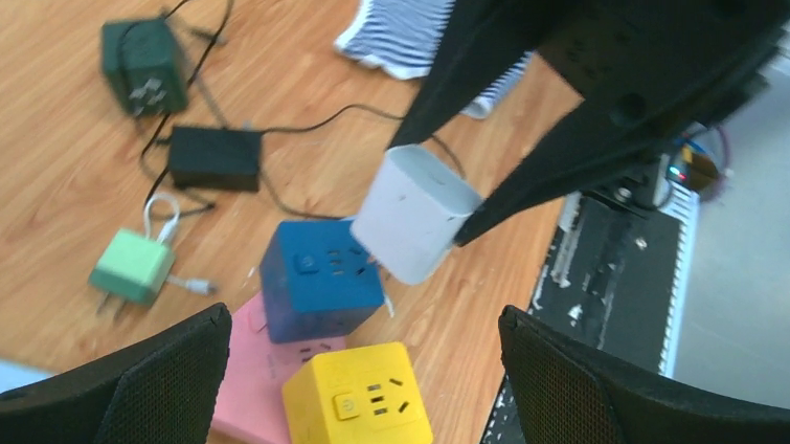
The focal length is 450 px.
[request] A laser rangefinder at the camera fires one pulse that strikes both the blue socket cube at [320, 279] and the white adapter block at [419, 205]. Does the reflection off the blue socket cube at [320, 279] come back earlier?
[reply] No.
[request] If tape were laid horizontally from the left edge of the picture, which would it reach using less tape, the pink adapter or the white adapter block at [419, 205]?
[reply] The pink adapter.
[request] Which direction, left or right, would you tug the pink adapter to get it nearer the middle of the image?
[reply] Right.
[request] Tearing strips off a print of this image starting at its bottom, which of the white adapter block at [419, 205] or the pink adapter is torn away first?
[reply] The pink adapter.
